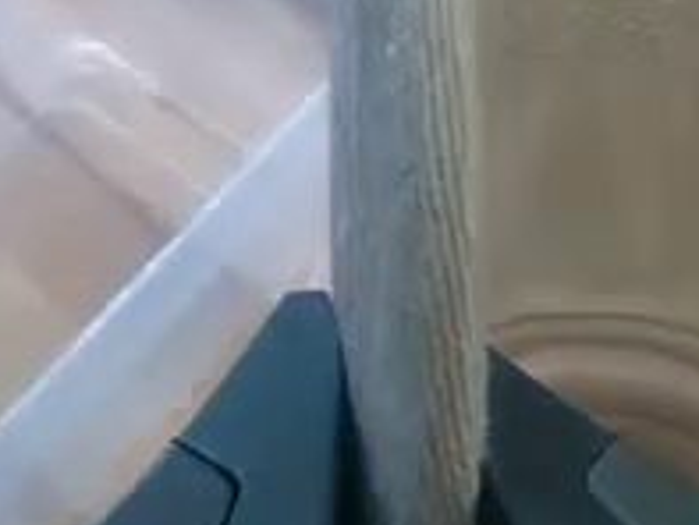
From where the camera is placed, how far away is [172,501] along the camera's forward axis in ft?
0.222

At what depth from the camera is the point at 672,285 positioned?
0.169 m

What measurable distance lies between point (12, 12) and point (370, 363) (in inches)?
17.40

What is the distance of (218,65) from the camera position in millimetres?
477

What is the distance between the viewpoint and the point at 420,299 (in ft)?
0.261

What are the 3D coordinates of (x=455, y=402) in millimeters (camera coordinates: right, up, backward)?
(7, -9, -79)

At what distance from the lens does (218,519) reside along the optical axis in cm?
6.6

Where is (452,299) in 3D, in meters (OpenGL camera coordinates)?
(0.007, -0.002, -0.080)

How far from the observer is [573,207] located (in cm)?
16.4

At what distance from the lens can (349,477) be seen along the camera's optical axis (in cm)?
8.3

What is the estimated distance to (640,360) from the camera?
0.168 m

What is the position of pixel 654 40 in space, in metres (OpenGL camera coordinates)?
(0.043, 0.031, -0.163)

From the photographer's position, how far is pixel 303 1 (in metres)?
0.494
